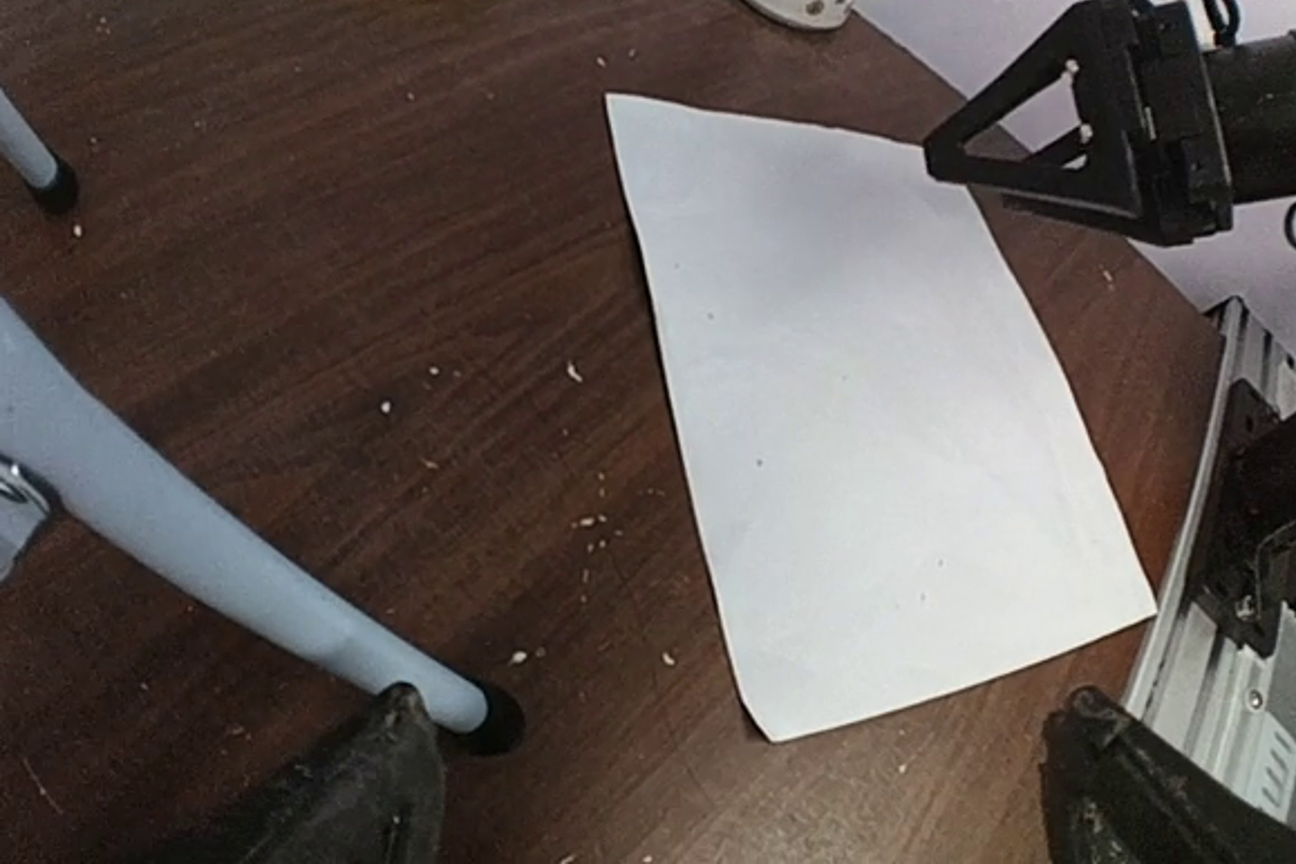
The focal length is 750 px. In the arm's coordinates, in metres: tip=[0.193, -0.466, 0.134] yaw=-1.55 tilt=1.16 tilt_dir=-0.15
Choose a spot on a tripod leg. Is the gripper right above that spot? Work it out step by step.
Tripod leg: pixel (200, 542)
Going straight down, the gripper lands at: (584, 806)
Gap right in the image ~ -0.076 m
Gap up in the image ~ 0.013 m
Image right, in the arm's axes = (cos(yaw), sin(yaw)) = (cos(-1.55), sin(-1.55)) = (0.021, -1.000)
Image up, in the arm's axes = (-sin(yaw), cos(yaw)) = (1.000, 0.021)
Move = gap right * image right + gap up * image up = -0.076 * (0.021, -1.000) + 0.013 * (1.000, 0.021) = (0.011, 0.076) m
Goal = tip + move = (0.193, -0.466) + (0.011, 0.076) = (0.204, -0.390) m
Distance to move = sqrt(0.011**2 + 0.076**2) = 0.077 m
Lined up (within 0.02 m)? 0.077 >= 0.02, so no
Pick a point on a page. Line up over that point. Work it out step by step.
Page: pixel (860, 395)
Going straight down, the gripper lands at: (584, 806)
Gap right in the image ~ 0.095 m
Gap up in the image ~ 0.164 m
Image right, in the arm's axes = (cos(yaw), sin(yaw)) = (cos(-1.55), sin(-1.55)) = (0.021, -1.000)
Image up, in the arm's axes = (-sin(yaw), cos(yaw)) = (1.000, 0.021)
Move = gap right * image right + gap up * image up = 0.095 * (0.021, -1.000) + 0.164 * (1.000, 0.021) = (0.166, -0.092) m
Goal = tip + move = (0.193, -0.466) + (0.166, -0.092) = (0.359, -0.558) m
Distance to move = sqrt(0.166**2 + (-0.092)**2) = 0.190 m
Lined up before moving (within 0.02 m)? 0.190 >= 0.02, so no
